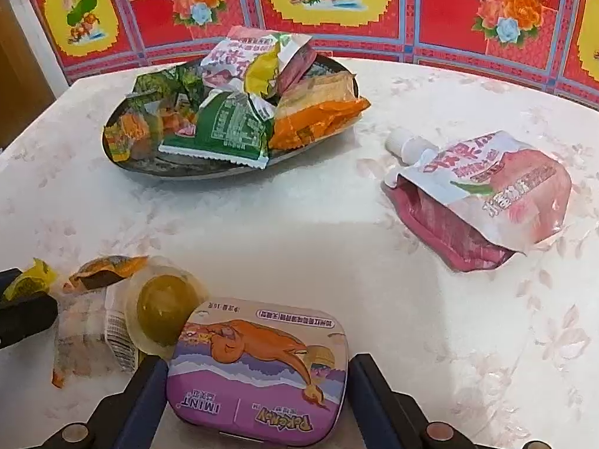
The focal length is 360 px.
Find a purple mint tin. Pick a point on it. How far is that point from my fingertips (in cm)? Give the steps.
Where the fingertips would meet: at (261, 366), depth ≈ 12.9 cm
Purple mint tin: at (254, 370), depth ≈ 11.3 cm
Forward = object depth − fingertip depth = 11.3 − 12.9 = -1.6 cm
Right of the fingertips ≈ -0.3 cm
Down from the fingertips ≈ -0.3 cm
Distance = √(forward² + right² + down²) = √((-1.6)² + (-0.3)² + (-0.3)²) = 1.7 cm
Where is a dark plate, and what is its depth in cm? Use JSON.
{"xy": [162, 165], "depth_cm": 19.0}
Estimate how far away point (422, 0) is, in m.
0.223
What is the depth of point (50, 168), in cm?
25.3
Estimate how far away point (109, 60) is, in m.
0.374
